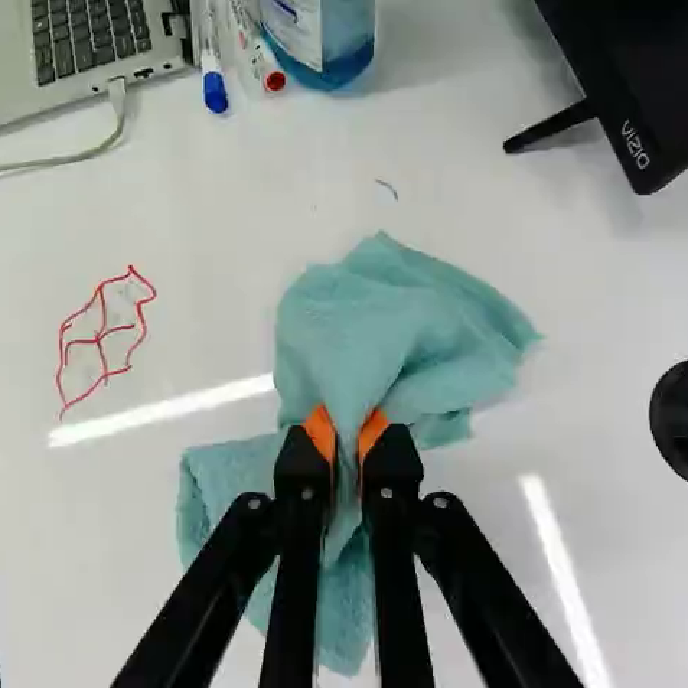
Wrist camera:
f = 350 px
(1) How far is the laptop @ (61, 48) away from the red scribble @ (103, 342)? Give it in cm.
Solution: Roughly 26.9 centimeters.
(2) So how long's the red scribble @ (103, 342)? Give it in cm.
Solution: Roughly 10.1 centimeters.
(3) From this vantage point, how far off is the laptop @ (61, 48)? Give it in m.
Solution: Roughly 0.287 meters.
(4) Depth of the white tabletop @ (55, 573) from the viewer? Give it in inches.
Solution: Roughly 8.7 inches.
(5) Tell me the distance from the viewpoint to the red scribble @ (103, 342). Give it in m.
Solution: Roughly 0.252 meters.
